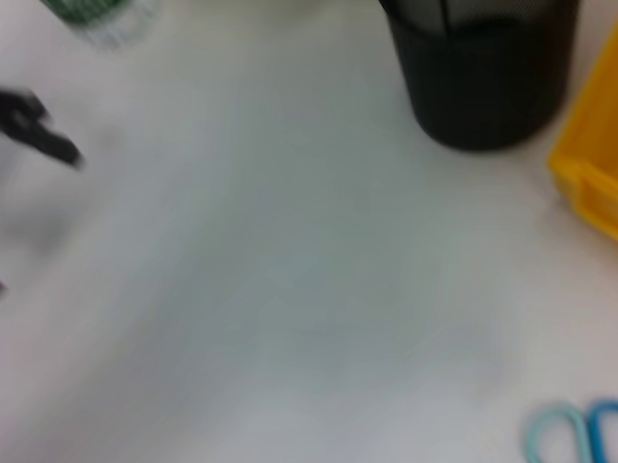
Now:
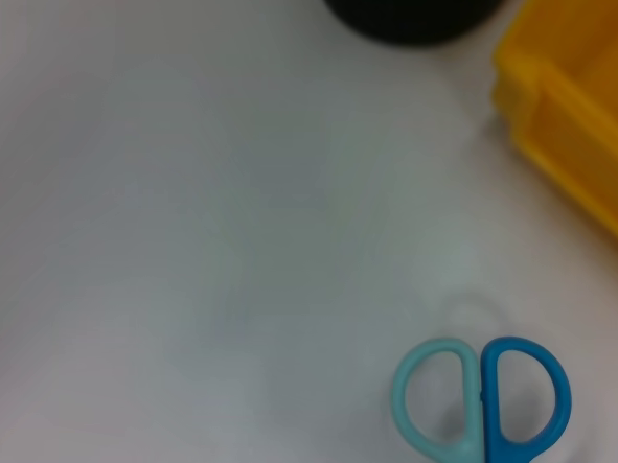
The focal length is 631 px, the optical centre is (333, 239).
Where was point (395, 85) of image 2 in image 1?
[479, 182]
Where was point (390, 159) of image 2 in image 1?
[483, 238]
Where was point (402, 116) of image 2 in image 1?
[487, 204]
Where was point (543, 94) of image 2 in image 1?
[585, 185]
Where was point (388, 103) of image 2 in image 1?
[476, 197]
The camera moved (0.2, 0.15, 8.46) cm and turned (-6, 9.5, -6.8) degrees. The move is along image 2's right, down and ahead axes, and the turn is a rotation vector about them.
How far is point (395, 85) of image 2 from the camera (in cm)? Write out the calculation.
In image 1: (479, 182)
Lens distortion: small
With the camera's turn undone = (479, 182) rotated by (6, -9.5, 6.8) degrees = (383, 128)
Parallax in y = 128 - 85 = 43 px
Pixels from centre = 128 - 239 = -111 px
Depth = (focal length * move down - pixels from centre * move ahead) / parallax = (631 * 0.15 - (-111) * 8.46) / 43 = (94.65 - (-939.06)) / 43 = 1033.71 / 43 = 24.0 cm
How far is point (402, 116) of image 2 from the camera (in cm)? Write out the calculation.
In image 1: (487, 204)
Lens distortion: small
With the camera's turn undone = (487, 204) rotated by (6, -9.5, 6.8) degrees = (387, 151)
Parallax in y = 151 - 116 = 35 px
Pixels from centre = 151 - 239 = -88 px
Depth = (focal length * move down - pixels from centre * move ahead) / parallax = (631 * 0.15 - (-88) * 8.46) / 35 = (94.65 - (-744.48)) / 35 = 839.13 / 35 = 24.0 cm
